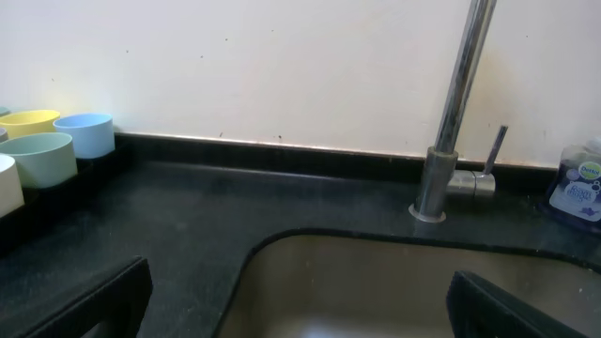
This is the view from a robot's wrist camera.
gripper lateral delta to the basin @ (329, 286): 30mm to the right
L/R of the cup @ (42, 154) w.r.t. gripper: Left
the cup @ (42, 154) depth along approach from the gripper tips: 248mm
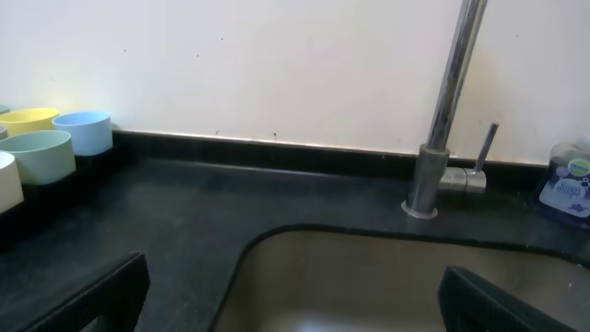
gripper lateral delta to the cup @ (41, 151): 304mm to the left
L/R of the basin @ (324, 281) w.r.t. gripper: Right
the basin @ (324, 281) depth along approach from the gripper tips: 169mm
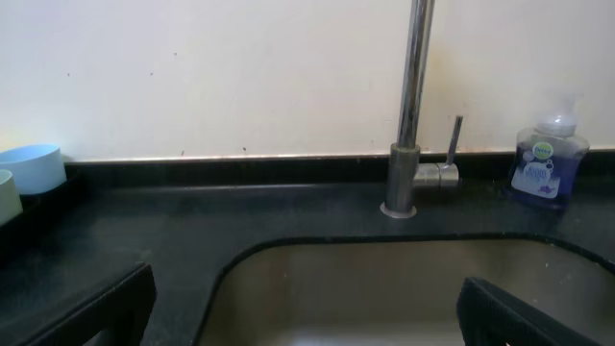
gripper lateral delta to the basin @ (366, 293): 62mm to the right
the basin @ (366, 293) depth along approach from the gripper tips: 171mm
